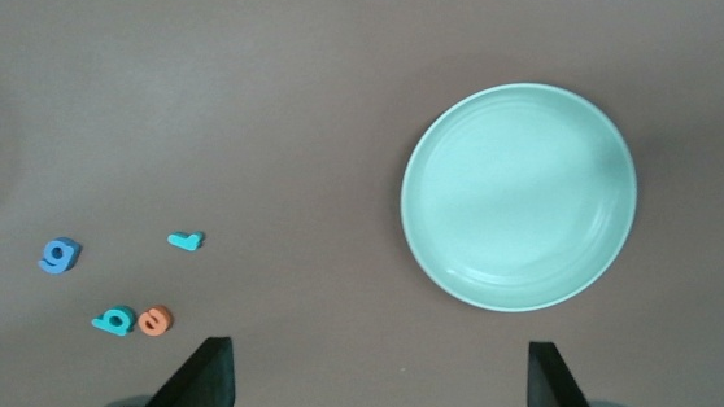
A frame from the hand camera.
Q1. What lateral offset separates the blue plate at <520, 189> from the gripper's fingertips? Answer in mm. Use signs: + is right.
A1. 103

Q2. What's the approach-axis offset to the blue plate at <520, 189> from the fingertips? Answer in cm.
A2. 27.7

